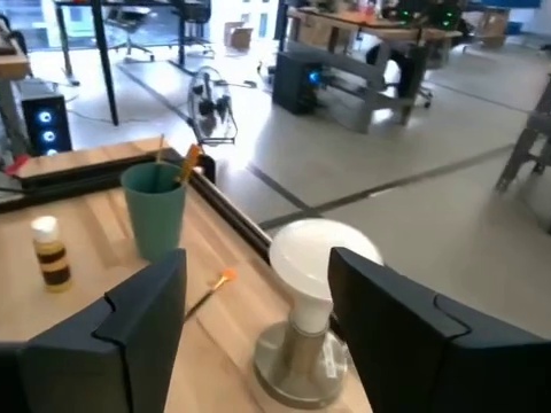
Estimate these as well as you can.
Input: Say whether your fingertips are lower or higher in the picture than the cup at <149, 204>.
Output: Lower.
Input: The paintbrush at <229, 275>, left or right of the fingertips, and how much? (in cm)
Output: Left 1.3 cm.
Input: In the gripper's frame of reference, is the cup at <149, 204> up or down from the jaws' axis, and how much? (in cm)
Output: Down 11.0 cm.
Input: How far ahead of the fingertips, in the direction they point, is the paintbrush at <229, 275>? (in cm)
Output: 35.3 cm.
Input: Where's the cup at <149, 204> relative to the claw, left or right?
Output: Left.
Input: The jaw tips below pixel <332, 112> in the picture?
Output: Yes.
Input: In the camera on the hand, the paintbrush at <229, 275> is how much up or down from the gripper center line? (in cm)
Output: Down 21.9 cm.
